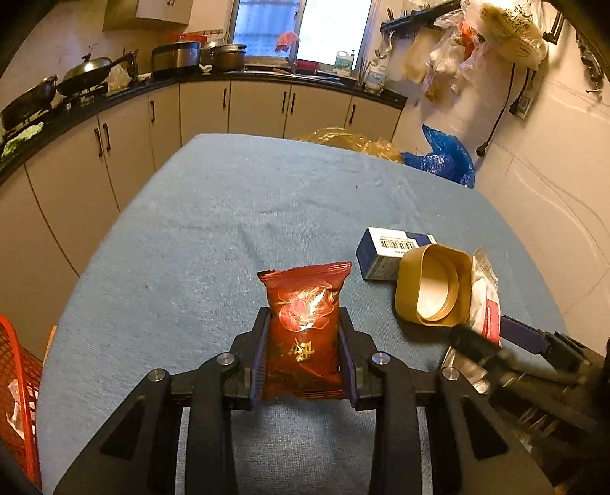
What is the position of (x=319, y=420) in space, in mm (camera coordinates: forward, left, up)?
(116, -10, -102)

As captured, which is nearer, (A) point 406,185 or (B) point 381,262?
(B) point 381,262

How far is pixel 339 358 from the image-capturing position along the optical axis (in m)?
0.092

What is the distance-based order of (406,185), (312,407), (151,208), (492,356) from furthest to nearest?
(406,185)
(151,208)
(312,407)
(492,356)

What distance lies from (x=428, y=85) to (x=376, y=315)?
1.164 meters

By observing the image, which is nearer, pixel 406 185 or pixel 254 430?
pixel 254 430

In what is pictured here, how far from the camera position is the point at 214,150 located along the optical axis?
0.335m

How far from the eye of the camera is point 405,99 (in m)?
1.128

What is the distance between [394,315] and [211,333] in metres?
0.143

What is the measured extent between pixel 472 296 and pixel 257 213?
214 mm

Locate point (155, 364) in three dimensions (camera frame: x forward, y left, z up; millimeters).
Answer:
(117, 96, -72)

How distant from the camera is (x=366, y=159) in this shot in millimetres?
416

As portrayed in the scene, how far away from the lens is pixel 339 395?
93 millimetres

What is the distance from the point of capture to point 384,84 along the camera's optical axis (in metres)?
1.342

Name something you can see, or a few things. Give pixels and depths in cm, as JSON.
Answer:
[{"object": "blue cloth table", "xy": [213, 229], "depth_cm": 21.1}]

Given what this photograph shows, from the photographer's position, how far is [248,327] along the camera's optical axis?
0.152 metres

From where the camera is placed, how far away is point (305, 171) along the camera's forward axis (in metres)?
0.328

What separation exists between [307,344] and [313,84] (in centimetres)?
145.7
